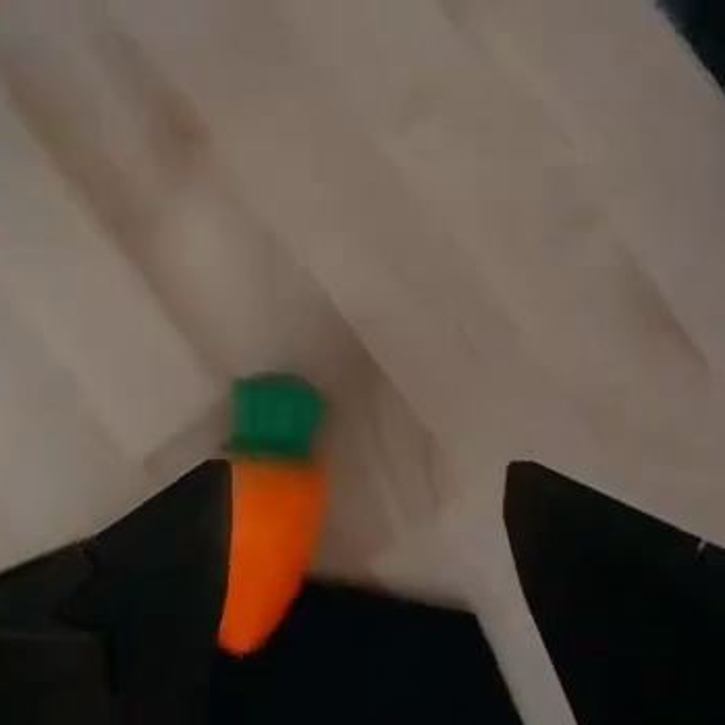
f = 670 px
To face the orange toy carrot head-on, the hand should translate 2.6 cm to the left and 5.5 cm down.
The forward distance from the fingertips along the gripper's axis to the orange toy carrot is 8.3 cm.
